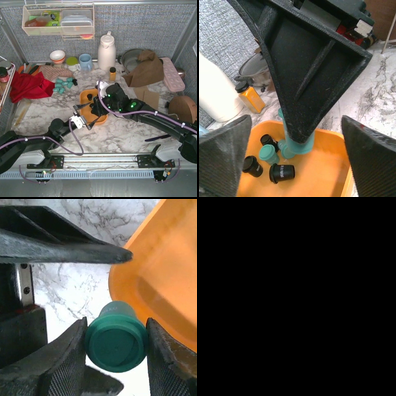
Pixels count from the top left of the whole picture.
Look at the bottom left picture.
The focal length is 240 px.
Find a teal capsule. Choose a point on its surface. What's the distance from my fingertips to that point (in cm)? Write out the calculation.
Where the fingertips would meet: pixel (111, 325), depth: about 14.9 cm
Teal capsule: pixel (114, 343), depth: about 12.3 cm
Forward = object depth - fingertip depth = 12.3 - 14.9 = -2.6 cm
Right of the fingertips: about 0.3 cm
Down from the fingertips: about 0.6 cm
Distance = sqrt(forward^2 + right^2 + down^2) = sqrt((-2.6)^2 + 0.3^2 + 0.6^2) = 2.7 cm
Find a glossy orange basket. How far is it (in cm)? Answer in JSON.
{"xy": [180, 302], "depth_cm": 31.2}
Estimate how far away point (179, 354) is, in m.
0.088
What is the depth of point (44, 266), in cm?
39.4
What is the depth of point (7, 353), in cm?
16.9
